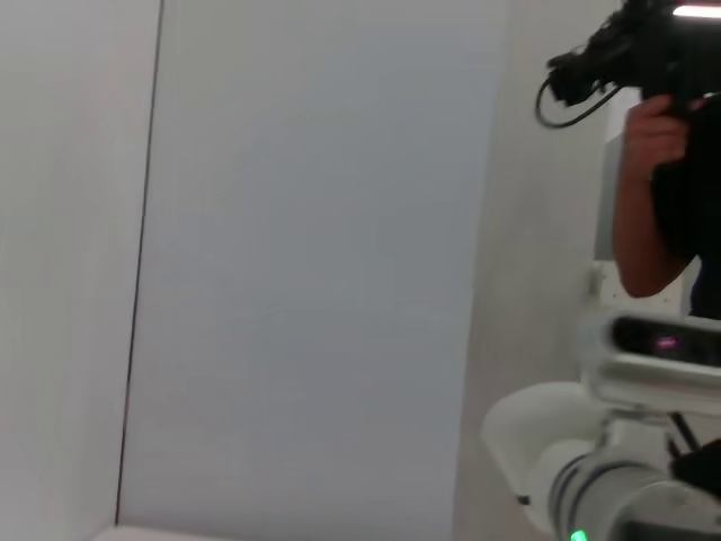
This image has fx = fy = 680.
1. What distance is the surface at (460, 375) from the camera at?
Roughly 76.8 centimetres
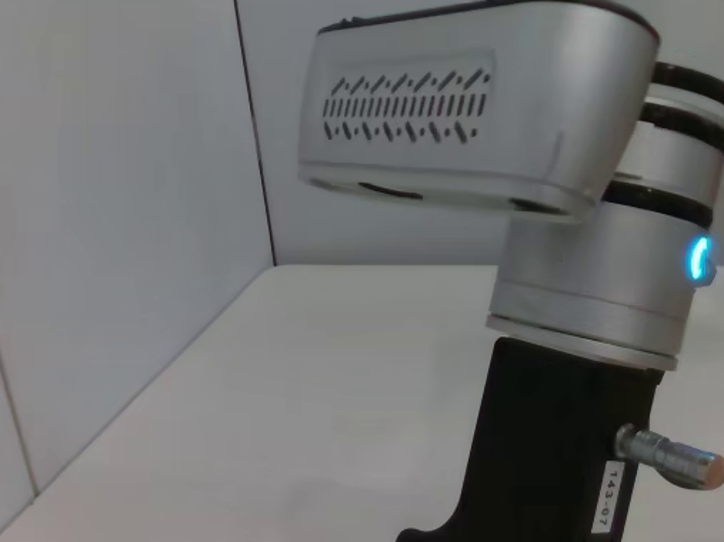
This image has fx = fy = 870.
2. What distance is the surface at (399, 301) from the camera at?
Roughly 73.8 centimetres
